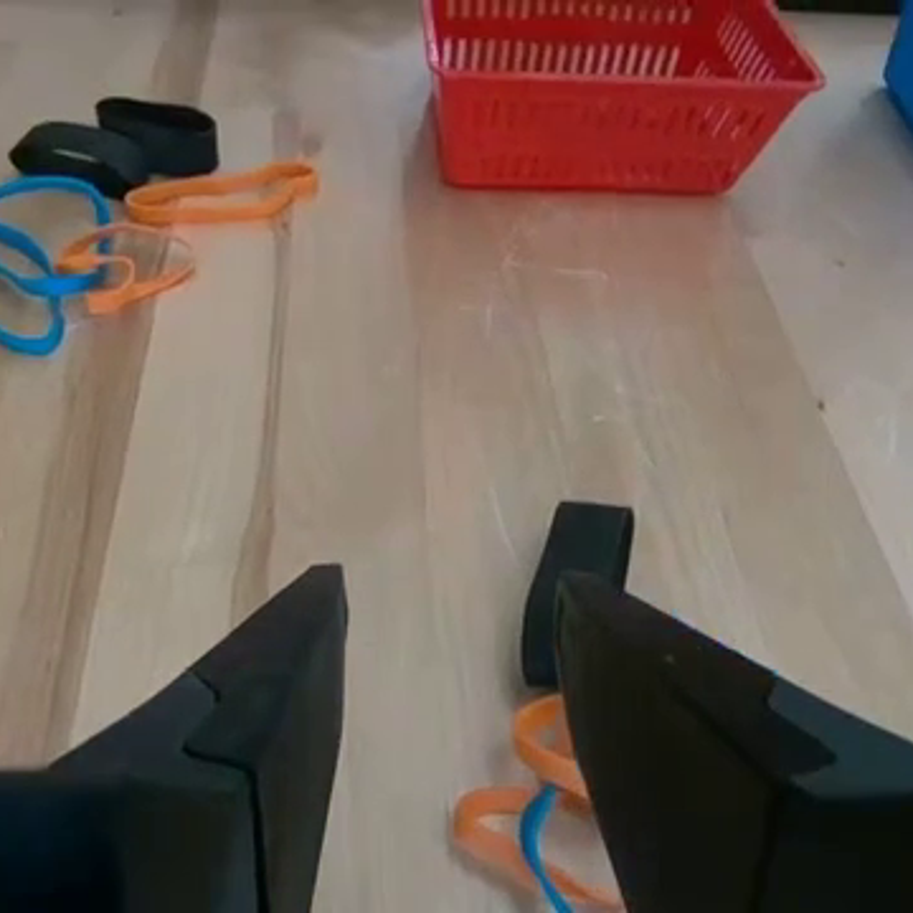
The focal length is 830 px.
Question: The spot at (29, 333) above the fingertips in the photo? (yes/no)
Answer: yes

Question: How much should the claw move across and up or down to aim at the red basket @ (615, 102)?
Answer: right: 0.08 m, up: 0.07 m

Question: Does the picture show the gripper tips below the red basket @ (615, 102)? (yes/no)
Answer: yes

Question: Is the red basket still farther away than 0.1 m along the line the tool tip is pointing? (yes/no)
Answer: yes

